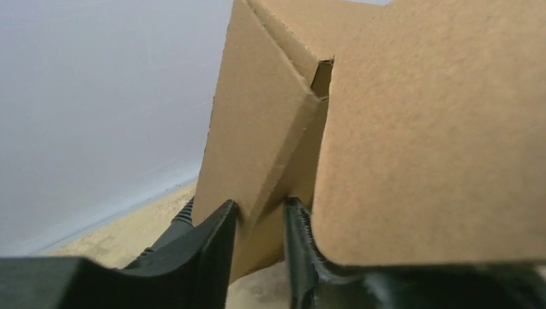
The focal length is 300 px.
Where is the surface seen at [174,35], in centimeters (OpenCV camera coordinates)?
(-12.3, -14.9, 37.5)

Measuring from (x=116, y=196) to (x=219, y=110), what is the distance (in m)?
0.327

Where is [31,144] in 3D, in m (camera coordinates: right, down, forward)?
(-0.265, -0.011, 0.331)

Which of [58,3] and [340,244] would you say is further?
[58,3]

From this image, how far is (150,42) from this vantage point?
14.27 inches

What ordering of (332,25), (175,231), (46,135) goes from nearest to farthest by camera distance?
(332,25) < (175,231) < (46,135)

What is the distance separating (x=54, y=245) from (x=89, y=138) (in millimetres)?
135

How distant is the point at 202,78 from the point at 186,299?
388mm

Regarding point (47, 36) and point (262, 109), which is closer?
point (262, 109)

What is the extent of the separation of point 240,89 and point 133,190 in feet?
1.152

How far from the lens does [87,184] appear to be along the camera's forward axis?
381mm

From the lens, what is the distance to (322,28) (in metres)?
0.105

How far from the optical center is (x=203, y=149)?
0.460 m

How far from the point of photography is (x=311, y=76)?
0.297ft

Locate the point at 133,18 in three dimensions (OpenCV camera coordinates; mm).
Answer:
(-159, -155, 342)

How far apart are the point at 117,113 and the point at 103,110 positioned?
0.049ft

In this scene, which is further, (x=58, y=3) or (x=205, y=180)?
(x=58, y=3)

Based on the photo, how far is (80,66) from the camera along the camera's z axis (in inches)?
12.99

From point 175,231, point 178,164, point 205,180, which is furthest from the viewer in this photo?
point 178,164

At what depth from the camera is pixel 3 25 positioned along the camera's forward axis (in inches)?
11.17

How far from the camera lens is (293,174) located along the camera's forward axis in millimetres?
118

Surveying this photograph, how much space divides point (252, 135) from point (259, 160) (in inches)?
0.43

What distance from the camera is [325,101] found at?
9.1 centimetres
